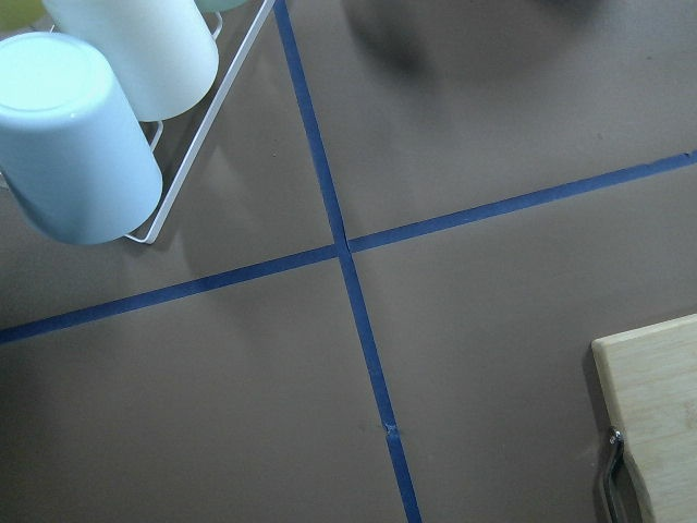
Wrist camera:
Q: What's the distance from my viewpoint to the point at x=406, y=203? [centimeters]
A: About 36.7 centimeters.
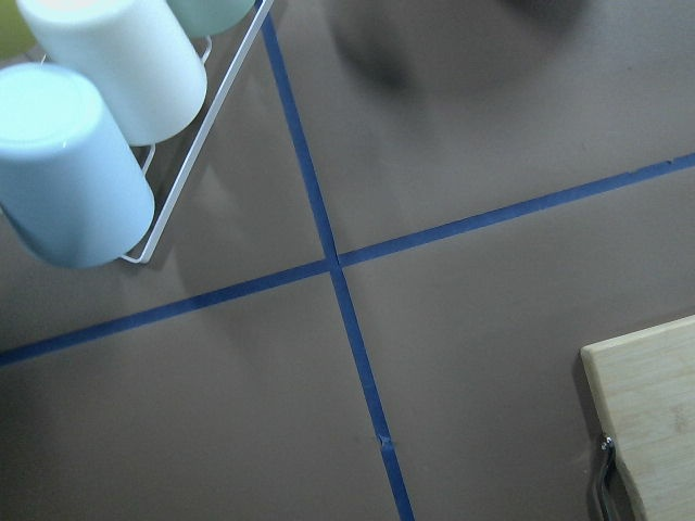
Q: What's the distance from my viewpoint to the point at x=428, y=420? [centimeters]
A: About 36.3 centimeters.
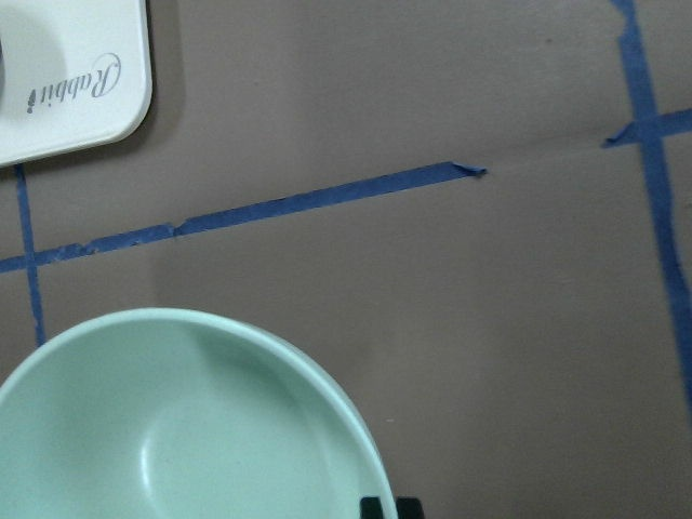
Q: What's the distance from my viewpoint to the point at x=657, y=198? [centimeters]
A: About 22.9 centimeters.
